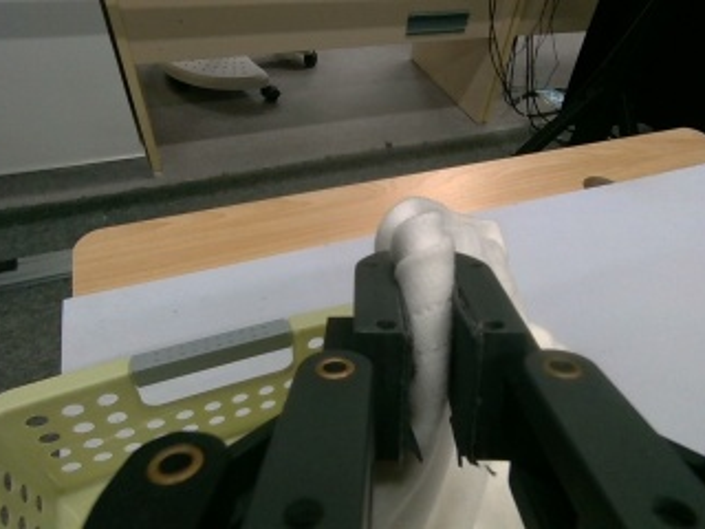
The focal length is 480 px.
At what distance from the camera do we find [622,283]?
412 millimetres

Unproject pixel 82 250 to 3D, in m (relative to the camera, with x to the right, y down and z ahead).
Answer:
(-0.233, -0.012, 0.419)

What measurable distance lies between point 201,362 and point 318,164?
4.368 ft

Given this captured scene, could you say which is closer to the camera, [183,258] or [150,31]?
[183,258]

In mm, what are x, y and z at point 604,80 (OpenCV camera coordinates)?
(738, -538, 1365)

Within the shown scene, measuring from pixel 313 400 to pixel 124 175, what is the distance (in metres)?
1.512

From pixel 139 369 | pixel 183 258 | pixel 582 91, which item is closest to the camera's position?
pixel 139 369

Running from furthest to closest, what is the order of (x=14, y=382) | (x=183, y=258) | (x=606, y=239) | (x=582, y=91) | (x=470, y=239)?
(x=582, y=91) → (x=14, y=382) → (x=606, y=239) → (x=183, y=258) → (x=470, y=239)

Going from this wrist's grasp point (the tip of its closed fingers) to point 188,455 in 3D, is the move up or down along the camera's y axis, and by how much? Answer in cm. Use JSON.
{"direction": "down", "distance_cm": 1.7}

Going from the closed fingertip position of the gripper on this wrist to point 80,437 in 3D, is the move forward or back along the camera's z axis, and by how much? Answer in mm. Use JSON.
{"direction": "forward", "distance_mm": 130}

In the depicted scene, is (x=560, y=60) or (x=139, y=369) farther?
(x=560, y=60)

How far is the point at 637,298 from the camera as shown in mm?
400

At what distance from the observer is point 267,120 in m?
1.668

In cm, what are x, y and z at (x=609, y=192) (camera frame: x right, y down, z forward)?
(27.6, -7.7, 50.3)

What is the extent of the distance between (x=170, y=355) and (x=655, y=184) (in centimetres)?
53.1

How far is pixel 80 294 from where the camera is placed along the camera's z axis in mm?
388

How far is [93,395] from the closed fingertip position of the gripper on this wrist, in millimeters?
186

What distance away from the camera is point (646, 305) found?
0.395 meters

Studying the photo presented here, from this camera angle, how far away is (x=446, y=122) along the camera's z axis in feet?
5.770

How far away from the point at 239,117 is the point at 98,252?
1.348 m

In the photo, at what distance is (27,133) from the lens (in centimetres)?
120.7

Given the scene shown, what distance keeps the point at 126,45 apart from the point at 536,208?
1.121m

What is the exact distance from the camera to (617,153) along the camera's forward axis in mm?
599

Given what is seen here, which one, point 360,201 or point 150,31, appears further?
point 150,31

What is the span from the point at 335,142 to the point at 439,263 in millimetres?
1571

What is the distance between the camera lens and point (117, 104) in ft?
4.075

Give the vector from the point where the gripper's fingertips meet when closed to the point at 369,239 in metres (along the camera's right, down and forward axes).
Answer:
(0.002, -0.030, 0.313)
